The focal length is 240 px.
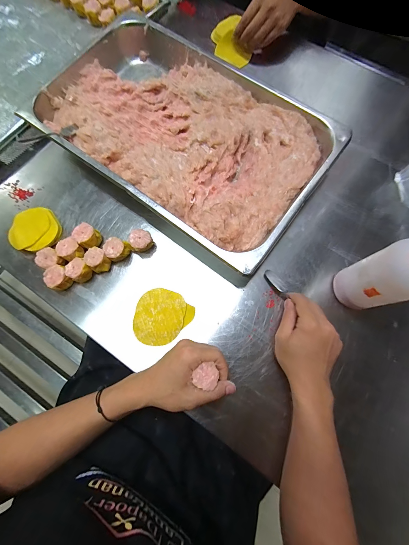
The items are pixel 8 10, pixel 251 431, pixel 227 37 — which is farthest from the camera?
pixel 8 10

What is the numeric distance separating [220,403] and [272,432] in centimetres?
8.9

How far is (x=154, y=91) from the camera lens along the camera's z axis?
1.587 feet

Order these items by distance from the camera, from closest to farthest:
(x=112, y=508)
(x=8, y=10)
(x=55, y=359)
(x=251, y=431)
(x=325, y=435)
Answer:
(x=112, y=508) → (x=325, y=435) → (x=251, y=431) → (x=8, y=10) → (x=55, y=359)

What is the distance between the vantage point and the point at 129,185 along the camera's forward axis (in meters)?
0.396

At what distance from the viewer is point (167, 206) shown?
0.415m

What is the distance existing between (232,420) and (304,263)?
0.284 m

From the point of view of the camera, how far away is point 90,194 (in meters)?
0.477

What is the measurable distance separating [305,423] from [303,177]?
0.377 m

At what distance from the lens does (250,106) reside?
1.508 ft

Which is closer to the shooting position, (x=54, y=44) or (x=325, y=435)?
(x=325, y=435)

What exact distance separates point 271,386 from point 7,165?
668 millimetres

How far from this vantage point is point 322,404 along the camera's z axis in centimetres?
30.9

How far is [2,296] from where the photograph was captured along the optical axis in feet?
2.141

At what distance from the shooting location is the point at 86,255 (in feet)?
1.347

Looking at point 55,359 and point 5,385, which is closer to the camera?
point 5,385

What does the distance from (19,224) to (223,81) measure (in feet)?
1.555

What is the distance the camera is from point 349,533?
0.898ft

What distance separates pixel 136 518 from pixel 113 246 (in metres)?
0.348

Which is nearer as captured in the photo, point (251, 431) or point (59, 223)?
point (251, 431)

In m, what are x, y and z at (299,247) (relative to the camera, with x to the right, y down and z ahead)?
(0.174, -0.046, 0.439)

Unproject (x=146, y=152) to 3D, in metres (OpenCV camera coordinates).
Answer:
(-0.105, -0.218, 0.440)

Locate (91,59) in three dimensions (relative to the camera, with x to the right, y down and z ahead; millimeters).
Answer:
(-233, -440, 498)
